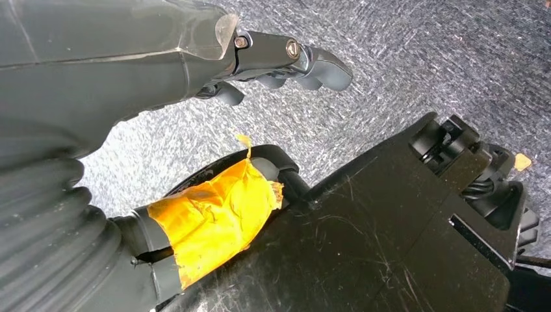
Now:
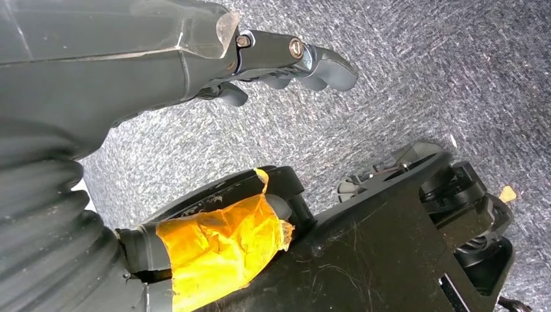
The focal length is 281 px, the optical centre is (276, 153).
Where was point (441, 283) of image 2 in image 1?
[453, 223]
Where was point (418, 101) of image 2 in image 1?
[406, 93]
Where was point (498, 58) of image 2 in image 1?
[469, 35]
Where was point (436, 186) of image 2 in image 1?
[431, 146]
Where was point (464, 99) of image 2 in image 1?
[449, 81]
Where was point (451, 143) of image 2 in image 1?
hidden
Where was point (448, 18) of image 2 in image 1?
[412, 12]
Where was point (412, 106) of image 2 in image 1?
[402, 99]
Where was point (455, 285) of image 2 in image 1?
[467, 223]
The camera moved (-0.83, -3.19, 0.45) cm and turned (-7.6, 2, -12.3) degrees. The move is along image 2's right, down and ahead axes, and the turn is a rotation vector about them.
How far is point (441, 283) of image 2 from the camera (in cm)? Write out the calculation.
Match in image 1: (453, 223)
Lens distortion: small
With the camera's turn undone = (453, 223) rotated by (7.6, -2, 12.3) degrees = (420, 217)
Shift in y = 217 - 283 = -66 px
Pixels from centre = 217 - 153 = 64 px
Depth = (focal length * move down - pixels from centre * move ahead) / shift = (281 * (-3.19) - 64 * 0.45) / (-66) = (-896.39 - 28.8) / (-66) = -925.19 / (-66) = 14.0 cm
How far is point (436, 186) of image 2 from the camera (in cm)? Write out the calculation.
Match in image 1: (431, 146)
Lens distortion: small
With the camera's turn undone = (431, 146) rotated by (7.6, -2, 12.3) degrees = (421, 141)
Shift in y = 141 - 186 = -45 px
Pixels from centre = 141 - 153 = -12 px
Depth = (focal length * move down - pixels from centre * move ahead) / shift = (281 * (-3.19) - (-12) * 0.45) / (-45) = (-896.39 - (-5.4)) / (-45) = -890.99 / (-45) = 19.8 cm
